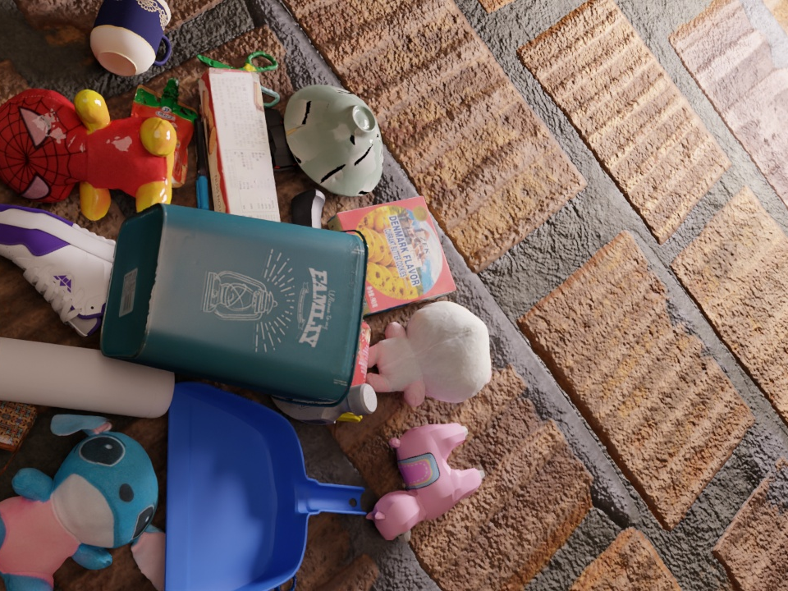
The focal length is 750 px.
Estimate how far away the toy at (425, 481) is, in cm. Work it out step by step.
Edge pixels: (375, 527), (483, 471)
Real size: about 15.3 cm
Apparent size = sqrt((483 - 375)^2 + (527 - 471)^2) = 122 px
Depth = focal length * real size / apparent size = 750 * 15.3 / 122 = 94.1 cm
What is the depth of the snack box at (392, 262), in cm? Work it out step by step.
Edge pixels: (375, 205), (406, 304)
Real size: about 14.2 cm
Apparent size = sqrt((406 - 375)^2 + (304 - 205)^2) = 104 px
Depth = focal length * real size / apparent size = 750 * 14.2 / 104 = 102.4 cm
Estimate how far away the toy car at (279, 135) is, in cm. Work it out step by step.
Edge pixels: (275, 108), (285, 169)
Real size: about 8.2 cm
Apparent size = sqrt((285 - 275)^2 + (169 - 108)^2) = 62 px
Depth = focal length * real size / apparent size = 750 * 8.2 / 62 = 99.2 cm
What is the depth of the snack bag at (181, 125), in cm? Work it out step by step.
Edge pixels: (135, 91), (186, 178)
Real size: about 12.8 cm
Apparent size = sqrt((186 - 135)^2 + (178 - 91)^2) = 101 px
Depth = focal length * real size / apparent size = 750 * 12.8 / 101 = 95.0 cm
